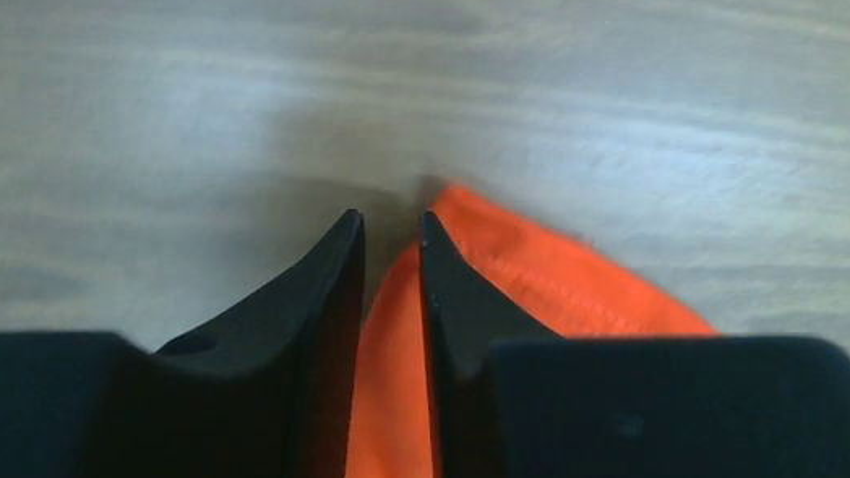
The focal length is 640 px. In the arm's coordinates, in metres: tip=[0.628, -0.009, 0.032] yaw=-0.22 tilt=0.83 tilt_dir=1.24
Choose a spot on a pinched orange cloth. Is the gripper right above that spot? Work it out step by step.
Pinched orange cloth: at (557, 276)
Spot straight below the gripper: (388, 210)
Gap right in the image ≈ 0.043 m
Gap up in the image ≈ -0.018 m
Image right, in the arm's axes = (cos(yaw), sin(yaw)) = (cos(-0.22), sin(-0.22)) = (0.976, -0.218)
Image up, in the arm's axes = (-sin(yaw), cos(yaw)) = (0.218, 0.976)
Move = gap right · image right + gap up · image up = 0.043 · (0.976, -0.218) + (-0.018) · (0.218, 0.976) = (0.038, -0.027) m
Target = tip + move = (0.628, -0.009) + (0.038, -0.027) = (0.666, -0.036) m
Length of the move = √(0.038² + (-0.027)²) = 0.047 m
Lined up (within 0.02 m)? 0.047 ≥ 0.02, so no
